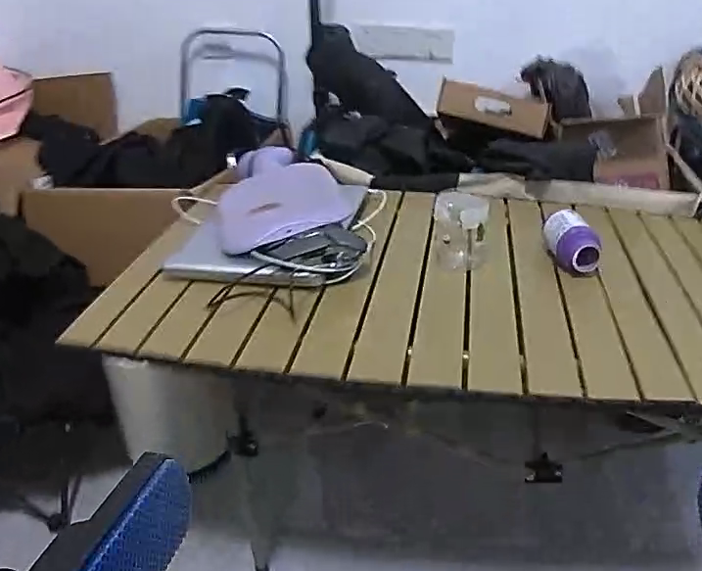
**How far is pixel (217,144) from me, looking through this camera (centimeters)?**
116.1 cm

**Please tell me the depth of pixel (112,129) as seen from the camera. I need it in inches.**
65.4 in

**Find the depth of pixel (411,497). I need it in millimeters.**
1047 mm

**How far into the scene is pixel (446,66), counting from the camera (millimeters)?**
1447 mm

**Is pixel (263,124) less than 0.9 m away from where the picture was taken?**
No

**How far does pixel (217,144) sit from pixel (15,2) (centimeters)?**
106.5 cm

